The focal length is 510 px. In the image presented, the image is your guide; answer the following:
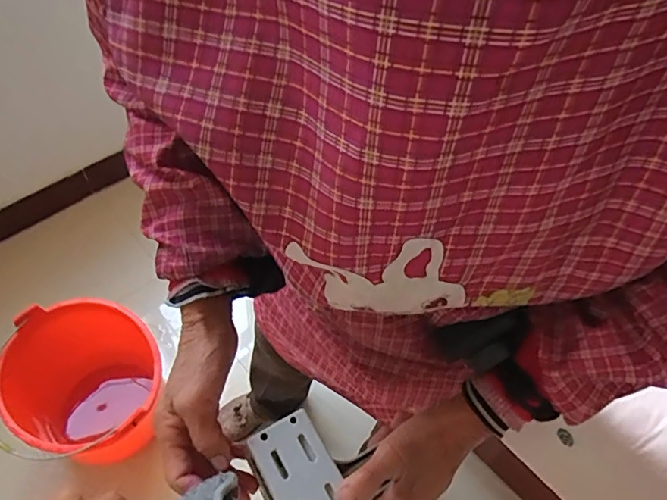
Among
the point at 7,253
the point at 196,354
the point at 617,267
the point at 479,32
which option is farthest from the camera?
the point at 7,253

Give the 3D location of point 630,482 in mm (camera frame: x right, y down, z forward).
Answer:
(475, 373, 828)

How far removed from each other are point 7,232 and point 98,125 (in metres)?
0.50

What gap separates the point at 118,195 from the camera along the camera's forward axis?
163.8 centimetres

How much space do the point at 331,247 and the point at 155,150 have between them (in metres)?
0.23

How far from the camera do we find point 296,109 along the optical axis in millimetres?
204

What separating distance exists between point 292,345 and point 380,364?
0.24m

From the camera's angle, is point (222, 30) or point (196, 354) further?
point (196, 354)

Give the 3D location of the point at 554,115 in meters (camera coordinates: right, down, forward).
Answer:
(0.075, -0.046, 0.174)

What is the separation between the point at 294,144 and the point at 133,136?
23.6cm

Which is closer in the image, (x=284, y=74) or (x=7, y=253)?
(x=284, y=74)

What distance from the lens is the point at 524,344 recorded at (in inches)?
15.79

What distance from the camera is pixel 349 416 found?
43.34 inches

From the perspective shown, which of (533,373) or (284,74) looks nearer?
(284,74)

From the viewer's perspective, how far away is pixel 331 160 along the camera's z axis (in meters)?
0.20

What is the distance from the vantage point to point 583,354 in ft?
1.13

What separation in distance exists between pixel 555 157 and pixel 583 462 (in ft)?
2.90

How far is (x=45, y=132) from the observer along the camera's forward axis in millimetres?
1548

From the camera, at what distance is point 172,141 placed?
383mm

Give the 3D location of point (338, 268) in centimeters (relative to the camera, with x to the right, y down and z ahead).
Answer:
(0.2, 0.9, 23.4)

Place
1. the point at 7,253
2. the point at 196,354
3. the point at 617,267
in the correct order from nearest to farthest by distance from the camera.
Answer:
the point at 617,267 < the point at 196,354 < the point at 7,253

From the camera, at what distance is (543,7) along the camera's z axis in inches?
5.45

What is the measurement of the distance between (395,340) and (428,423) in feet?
0.24
